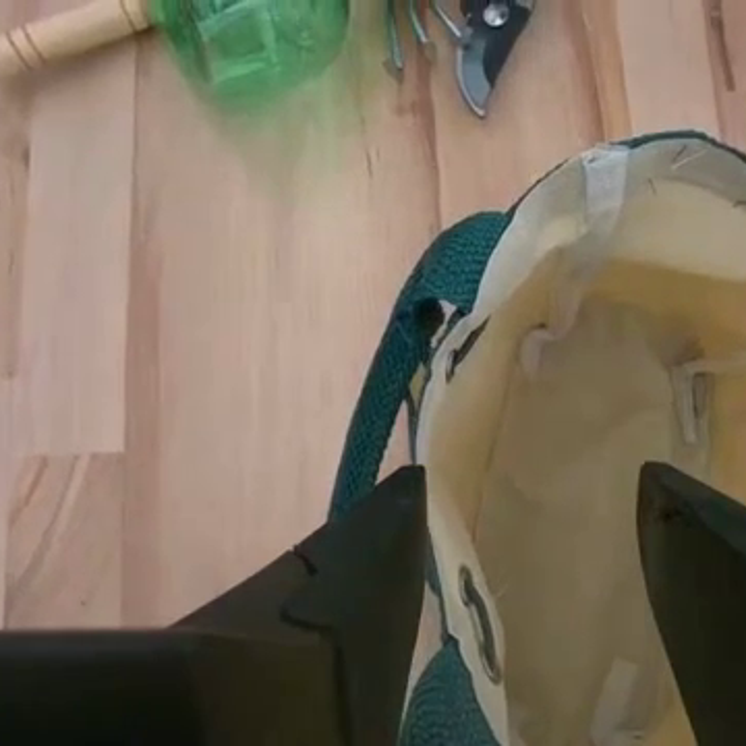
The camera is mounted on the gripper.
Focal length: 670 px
(1) If the hand sits mid-frame, which side of it, right or left, has more room to spare because of the gardening bag at pixel <541, 355>?
Solution: left
(2) To move the gardening bag at pixel <541, 355> toward the middle of the image, do I slide it left or right?
Solution: left
